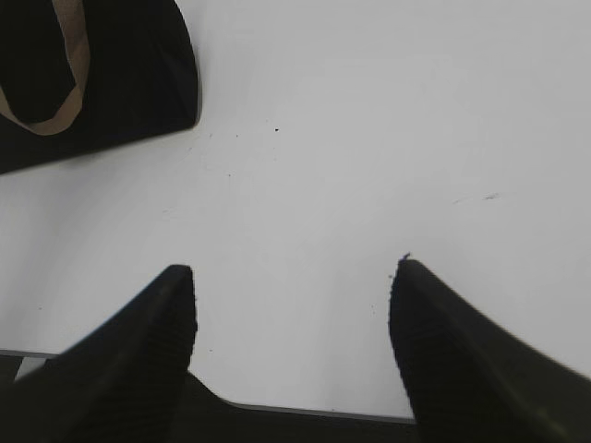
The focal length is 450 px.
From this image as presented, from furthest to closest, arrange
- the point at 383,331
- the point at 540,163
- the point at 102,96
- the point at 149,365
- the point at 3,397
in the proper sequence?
the point at 102,96, the point at 540,163, the point at 383,331, the point at 149,365, the point at 3,397

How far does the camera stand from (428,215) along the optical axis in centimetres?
37.2

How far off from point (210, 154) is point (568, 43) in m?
0.372

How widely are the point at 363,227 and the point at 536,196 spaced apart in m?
0.141

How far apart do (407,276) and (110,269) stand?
34.4 centimetres

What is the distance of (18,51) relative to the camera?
1.317 ft

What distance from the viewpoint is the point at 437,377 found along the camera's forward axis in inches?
3.55

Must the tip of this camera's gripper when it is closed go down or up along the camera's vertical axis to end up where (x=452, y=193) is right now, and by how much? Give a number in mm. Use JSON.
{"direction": "up", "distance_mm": 35}

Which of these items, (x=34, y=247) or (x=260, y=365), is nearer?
(x=260, y=365)

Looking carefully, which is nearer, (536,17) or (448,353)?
(448,353)

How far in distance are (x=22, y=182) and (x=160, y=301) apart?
44.6cm

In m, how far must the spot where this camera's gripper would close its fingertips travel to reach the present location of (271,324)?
0.232

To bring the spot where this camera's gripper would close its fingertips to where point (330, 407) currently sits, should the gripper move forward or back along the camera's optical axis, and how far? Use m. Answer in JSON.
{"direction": "forward", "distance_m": 0.184}

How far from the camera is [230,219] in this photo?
40.1cm

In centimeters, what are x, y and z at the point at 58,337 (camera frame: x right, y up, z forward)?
(-19.1, -10.6, 36.5)

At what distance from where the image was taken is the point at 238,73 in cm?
50.4

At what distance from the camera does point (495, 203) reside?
0.369 metres

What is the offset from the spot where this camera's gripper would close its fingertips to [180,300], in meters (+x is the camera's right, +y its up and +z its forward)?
(-0.026, 0.003, -0.016)

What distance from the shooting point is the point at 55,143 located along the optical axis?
47.2 cm

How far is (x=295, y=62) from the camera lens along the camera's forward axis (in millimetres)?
500

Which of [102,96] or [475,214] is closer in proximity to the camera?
[475,214]

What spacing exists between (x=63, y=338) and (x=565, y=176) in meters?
0.426

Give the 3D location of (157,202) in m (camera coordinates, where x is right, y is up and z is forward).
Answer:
(-0.131, 0.002, 0.424)

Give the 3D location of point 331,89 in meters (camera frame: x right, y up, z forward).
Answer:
(0.035, 0.119, 0.468)

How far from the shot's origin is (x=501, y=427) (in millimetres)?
63

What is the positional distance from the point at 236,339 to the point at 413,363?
256 millimetres

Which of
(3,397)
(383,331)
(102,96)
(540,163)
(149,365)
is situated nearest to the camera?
(3,397)
